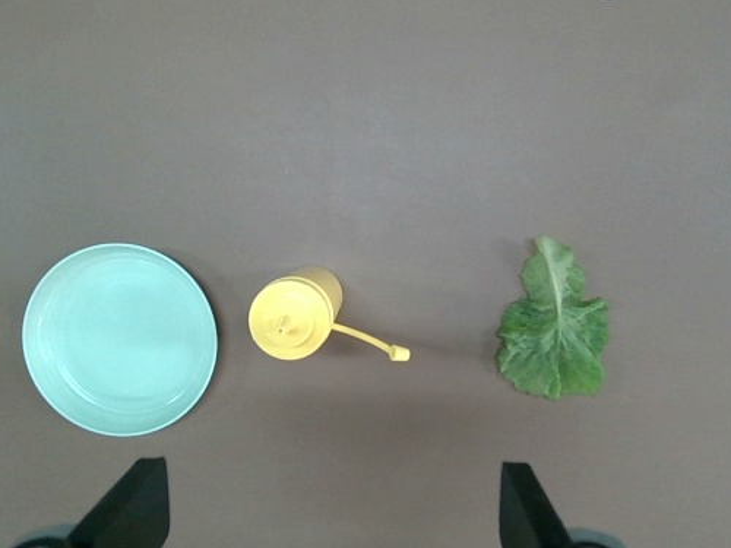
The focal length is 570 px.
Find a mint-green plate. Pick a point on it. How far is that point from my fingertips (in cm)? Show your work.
Where the fingertips would meet: at (340, 475), depth ≈ 16.4 cm
Mint-green plate: at (119, 322), depth ≈ 58.8 cm
Forward = object depth - fingertip depth = 58.8 - 16.4 = 42.4 cm
Right of the fingertips ≈ -25.9 cm
Down from the fingertips ≈ -0.5 cm
Total distance = √(forward² + right² + down²) = √(42.4² + (-25.9)² + (-0.5)²) = 49.7 cm
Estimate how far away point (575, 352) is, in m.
0.584
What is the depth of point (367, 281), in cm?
59.3
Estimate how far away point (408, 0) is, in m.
0.574
